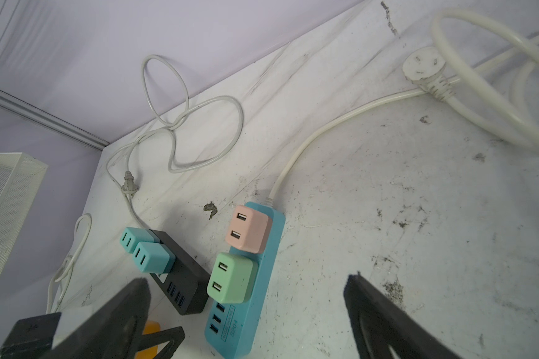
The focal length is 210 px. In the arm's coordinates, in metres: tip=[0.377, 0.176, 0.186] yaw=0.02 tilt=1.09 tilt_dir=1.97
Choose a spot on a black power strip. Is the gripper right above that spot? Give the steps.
Black power strip: at (183, 286)
Spot straight below the gripper: (336, 287)
Gap right in the picture ≈ -0.191 m
Gap up in the picture ≈ 0.003 m
Picture right, in the arm's axes = (cos(yaw), sin(yaw)) = (cos(0.02), sin(0.02)) = (1.000, 0.020)
Picture up, in the arm's axes = (-sin(yaw), cos(yaw)) = (-0.020, 1.000)
Move = gap right × picture right + gap up × picture up = -0.191 × (1.000, 0.020) + 0.003 × (-0.020, 1.000) = (-0.191, -0.001) m
Target = tip + move = (0.377, 0.176) + (-0.191, -0.001) = (0.186, 0.175) m
Distance to move = √((-0.191)² + (-0.001)²) = 0.191 m
Lined up (within 0.02 m)? 0.191 ≥ 0.02, so no
